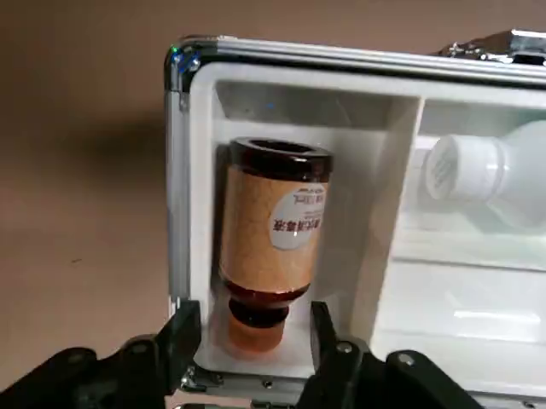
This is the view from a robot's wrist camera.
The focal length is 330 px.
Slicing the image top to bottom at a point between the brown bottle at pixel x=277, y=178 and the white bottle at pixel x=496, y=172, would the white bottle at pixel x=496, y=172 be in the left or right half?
right
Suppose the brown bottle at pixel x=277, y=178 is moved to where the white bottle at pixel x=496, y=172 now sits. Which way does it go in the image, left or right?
right
